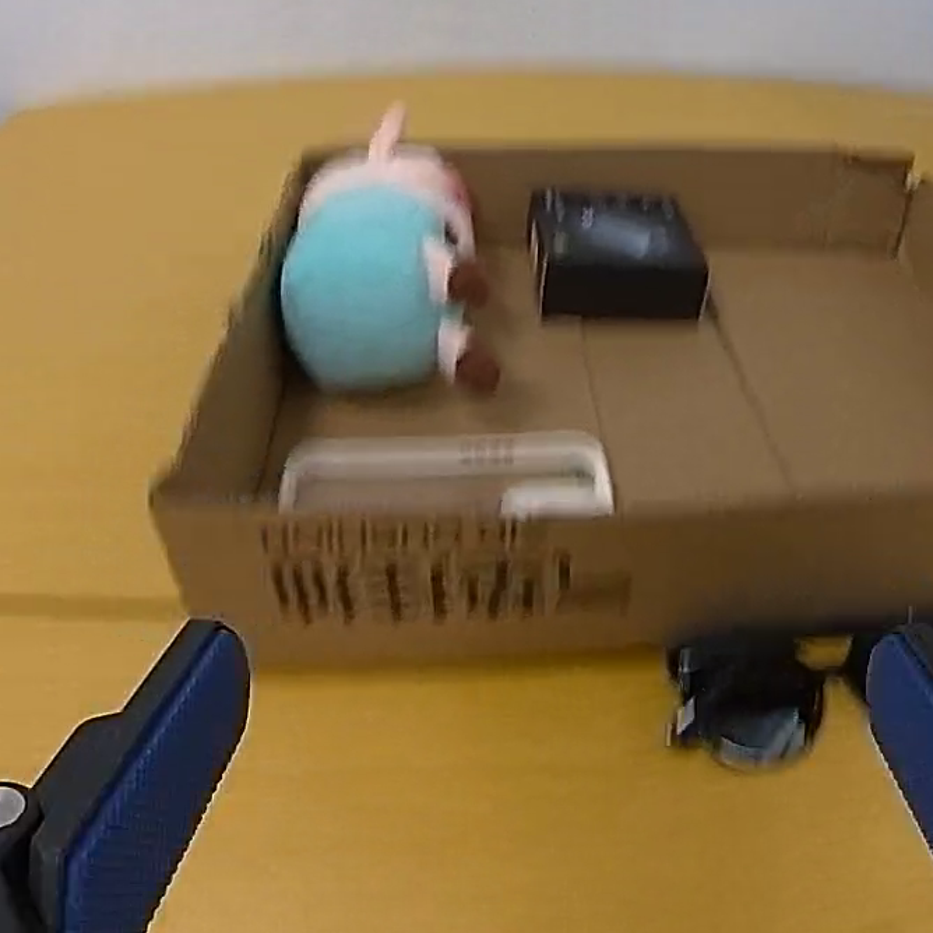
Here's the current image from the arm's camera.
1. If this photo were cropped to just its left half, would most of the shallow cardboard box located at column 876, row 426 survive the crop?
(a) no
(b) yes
(a)
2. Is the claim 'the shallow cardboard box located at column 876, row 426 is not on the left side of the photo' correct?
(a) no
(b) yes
(b)
